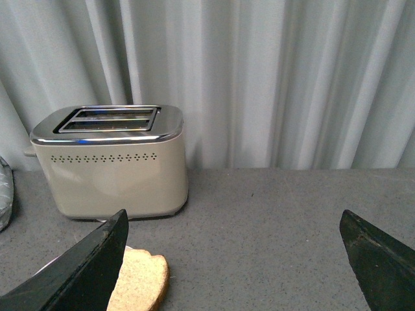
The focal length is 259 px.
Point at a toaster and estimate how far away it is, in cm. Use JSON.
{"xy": [110, 162], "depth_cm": 41.5}
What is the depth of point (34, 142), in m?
0.398
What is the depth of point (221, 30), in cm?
52.1
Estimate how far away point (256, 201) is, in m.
0.538
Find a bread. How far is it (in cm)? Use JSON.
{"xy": [139, 282], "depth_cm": 35.0}
